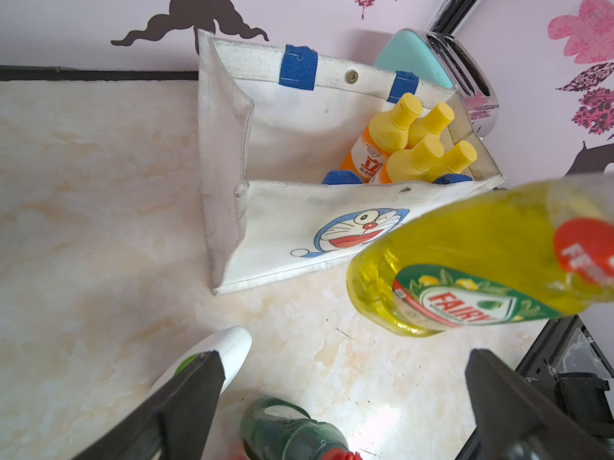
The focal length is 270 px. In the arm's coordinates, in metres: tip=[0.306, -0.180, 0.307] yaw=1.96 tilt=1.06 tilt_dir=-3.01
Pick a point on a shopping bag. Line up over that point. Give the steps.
Shopping bag: pixel (280, 243)
Going straight down, the gripper lands at: (242, 381)
Offset right in the image ≈ 0.002 m
Offset up in the image ≈ 0.114 m
Image right, in the arm's axes = (cos(yaw), sin(yaw)) = (cos(1.96), sin(1.96)) = (-0.379, 0.925)
Image up, in the arm's axes = (-sin(yaw), cos(yaw)) = (-0.925, -0.379)
Move = offset right × image right + offset up × image up = 0.002 × (-0.379, 0.925) + 0.114 × (-0.925, -0.379) = (-0.106, -0.041) m
Goal = tip + move = (0.306, -0.180) + (-0.106, -0.041) = (0.200, -0.221) m
Length of the move = √((-0.106)² + (-0.041)²) = 0.114 m
Lined up already (within 0.02 m)? 0.114 ≥ 0.02, so no
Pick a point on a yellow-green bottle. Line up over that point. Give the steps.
Yellow-green bottle: pixel (475, 260)
Going straight down, the gripper lands at: (242, 381)
Offset right in the image ≈ 0.056 m
Offset up in the image ≈ 0.040 m
Image right, in the arm's axes = (cos(yaw), sin(yaw)) = (cos(1.96), sin(1.96)) = (-0.379, 0.925)
Image up, in the arm's axes = (-sin(yaw), cos(yaw)) = (-0.925, -0.379)
Move = offset right × image right + offset up × image up = 0.056 × (-0.379, 0.925) + 0.040 × (-0.925, -0.379) = (-0.058, 0.037) m
Goal = tip + move = (0.306, -0.180) + (-0.058, 0.037) = (0.248, -0.143) m
Length of the move = √((-0.058)² + 0.037²) = 0.069 m
Lined up already (within 0.02 m)? 0.069 ≥ 0.02, so no
